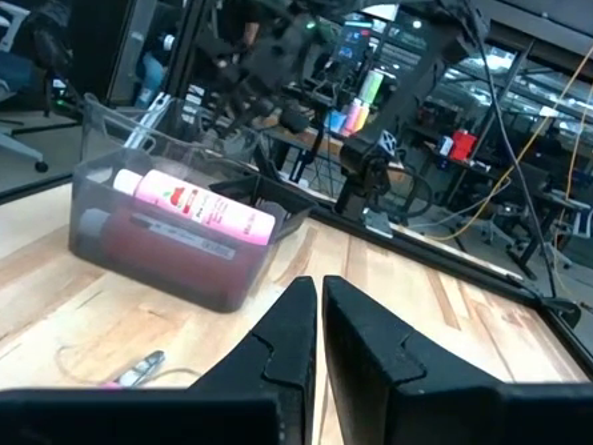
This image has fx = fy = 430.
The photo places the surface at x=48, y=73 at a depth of 77.9 cm.
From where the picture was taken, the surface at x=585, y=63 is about 365.1 cm away.
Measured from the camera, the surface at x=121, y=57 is 336.4 cm away.
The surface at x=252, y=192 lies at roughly 72.1 cm from the camera.
